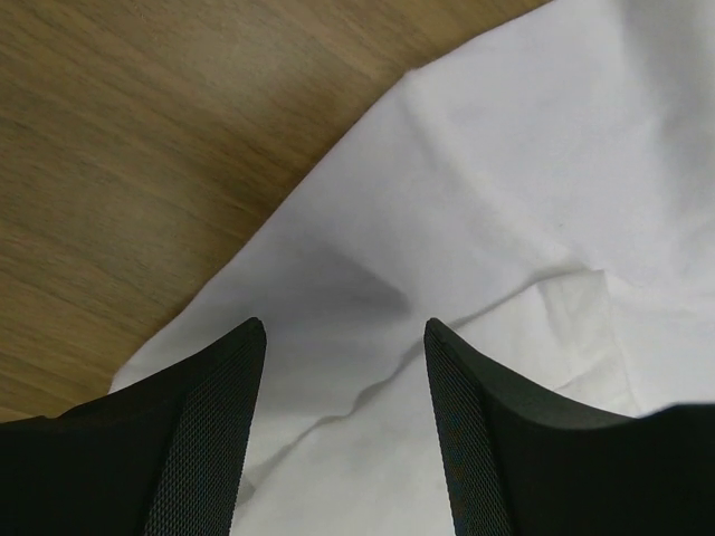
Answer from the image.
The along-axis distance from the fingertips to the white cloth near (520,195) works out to 0.040 m.
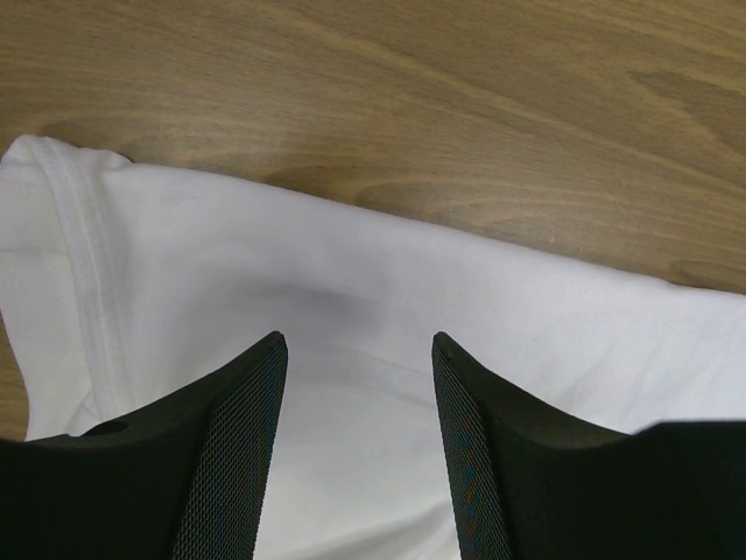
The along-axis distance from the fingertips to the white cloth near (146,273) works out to 0.033 m.
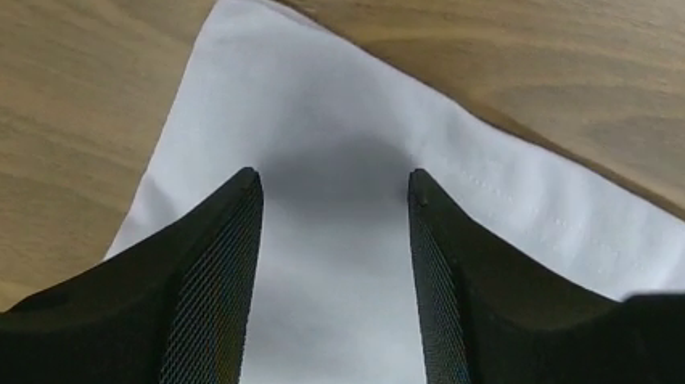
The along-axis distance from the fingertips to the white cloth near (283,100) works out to 0.016 m.
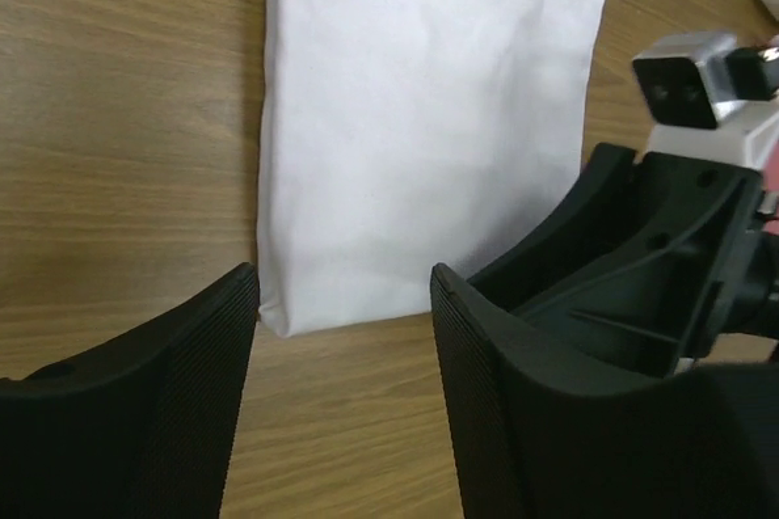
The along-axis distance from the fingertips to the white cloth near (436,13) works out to 0.165 m.
